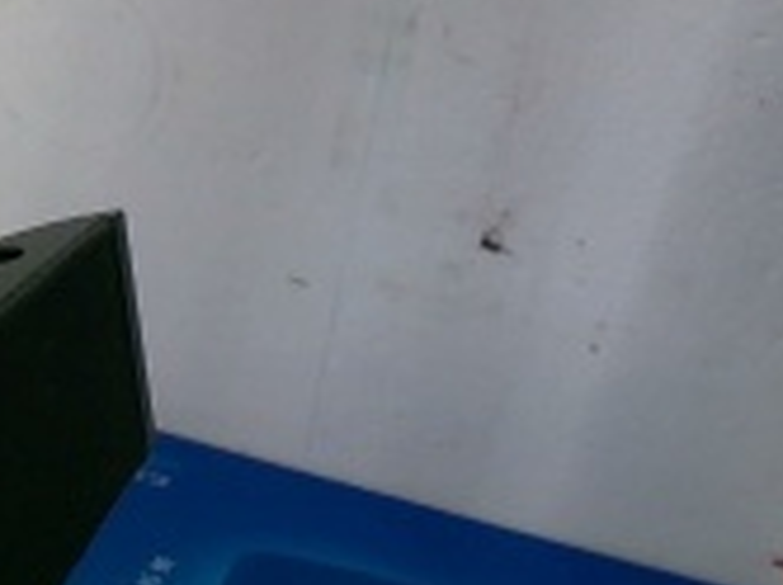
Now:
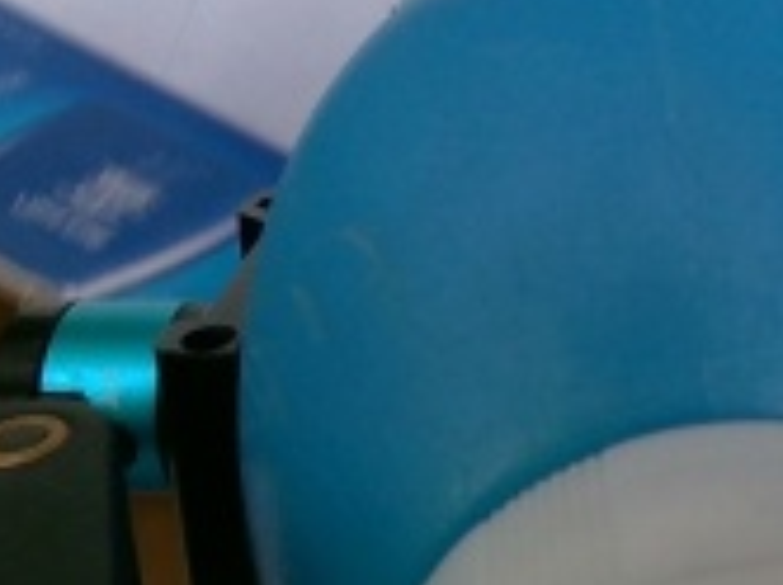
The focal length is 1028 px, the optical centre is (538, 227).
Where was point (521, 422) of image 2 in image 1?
moved
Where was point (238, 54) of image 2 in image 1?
[382, 420]
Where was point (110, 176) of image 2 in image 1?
out of view
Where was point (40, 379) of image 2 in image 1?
on the gripper
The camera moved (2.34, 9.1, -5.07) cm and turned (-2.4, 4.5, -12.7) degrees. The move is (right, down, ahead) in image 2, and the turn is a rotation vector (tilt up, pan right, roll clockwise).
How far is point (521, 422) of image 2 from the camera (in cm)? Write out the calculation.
Match in image 1: it moved, so can't triangulate
Depth by eye ≈ 6.5 cm
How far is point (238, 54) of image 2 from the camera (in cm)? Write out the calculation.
Match in image 1: (382, 420)
Lens distortion: small
Corrected for the turn = (382, 420) rotated by (2.4, -4.5, 12.7) degrees = (266, 331)
Shift in y = 331 - 54 = 277 px
Pixels from centre = 331 - 227 = 104 px
Depth = (focal length × move down - pixels from centre × move ahead) / shift = (1028 × 9.1 - 104 × (-5.07)) / 277 = (9354.8 - (-527.28)) / 277 = 9882.08 / 277 = 35.7 cm
